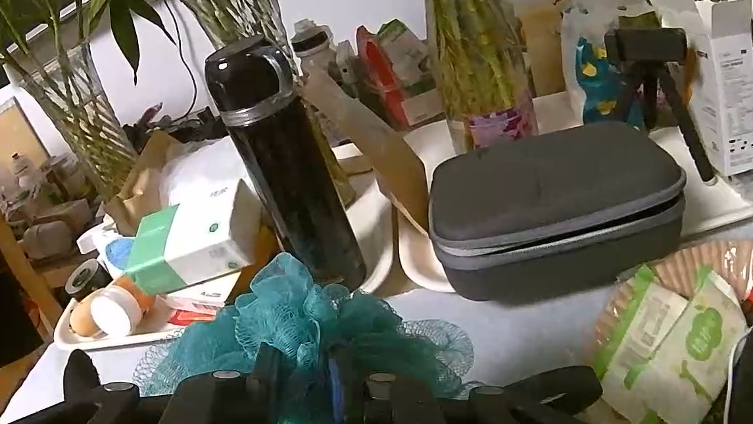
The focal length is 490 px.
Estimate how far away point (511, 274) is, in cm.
32.7
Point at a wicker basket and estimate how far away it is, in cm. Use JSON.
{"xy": [677, 270], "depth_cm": 28.1}
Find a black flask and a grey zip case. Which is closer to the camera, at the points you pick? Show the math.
Black flask: pixel (283, 168), depth ≈ 38.4 cm
Grey zip case: pixel (553, 201), depth ≈ 32.2 cm
Compare the depths: 32.2 < 38.4
Closer to the camera: grey zip case
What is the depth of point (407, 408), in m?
0.08
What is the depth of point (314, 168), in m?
0.39
